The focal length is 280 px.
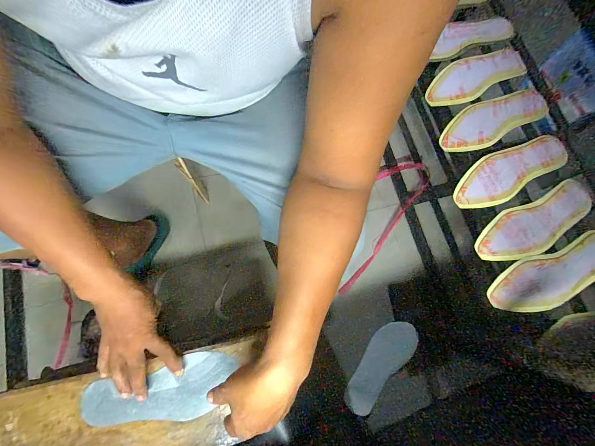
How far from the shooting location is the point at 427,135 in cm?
90.2

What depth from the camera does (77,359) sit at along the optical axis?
31.23 inches

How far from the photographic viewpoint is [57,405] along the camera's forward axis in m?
0.442

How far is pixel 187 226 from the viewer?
91.2 cm

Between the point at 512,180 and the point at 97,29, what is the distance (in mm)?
686

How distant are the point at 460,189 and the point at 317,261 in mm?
426

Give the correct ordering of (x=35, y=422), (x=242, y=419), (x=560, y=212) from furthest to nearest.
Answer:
1. (x=560, y=212)
2. (x=35, y=422)
3. (x=242, y=419)

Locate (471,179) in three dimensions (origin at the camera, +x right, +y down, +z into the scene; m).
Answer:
(0.354, -0.089, 0.578)

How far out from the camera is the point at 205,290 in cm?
88.5

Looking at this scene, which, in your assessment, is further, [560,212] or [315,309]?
[560,212]

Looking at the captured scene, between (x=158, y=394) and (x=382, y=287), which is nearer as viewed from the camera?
(x=158, y=394)

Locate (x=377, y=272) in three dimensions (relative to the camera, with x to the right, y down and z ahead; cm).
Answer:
(27.0, 16.7, 95.5)

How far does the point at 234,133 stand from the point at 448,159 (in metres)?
0.692

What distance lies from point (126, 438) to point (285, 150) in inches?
19.56

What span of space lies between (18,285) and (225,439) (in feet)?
2.665

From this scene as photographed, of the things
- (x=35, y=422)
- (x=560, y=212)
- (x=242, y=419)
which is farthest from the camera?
(x=560, y=212)

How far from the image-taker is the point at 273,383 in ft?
0.980

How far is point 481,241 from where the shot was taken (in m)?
0.557

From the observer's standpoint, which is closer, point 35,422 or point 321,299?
point 321,299

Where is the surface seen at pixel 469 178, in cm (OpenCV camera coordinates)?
(35.2, -9.2, 58.2)

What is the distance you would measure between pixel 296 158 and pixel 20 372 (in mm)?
968

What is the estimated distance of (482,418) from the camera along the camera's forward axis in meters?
0.610

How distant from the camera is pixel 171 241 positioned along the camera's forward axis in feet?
2.933
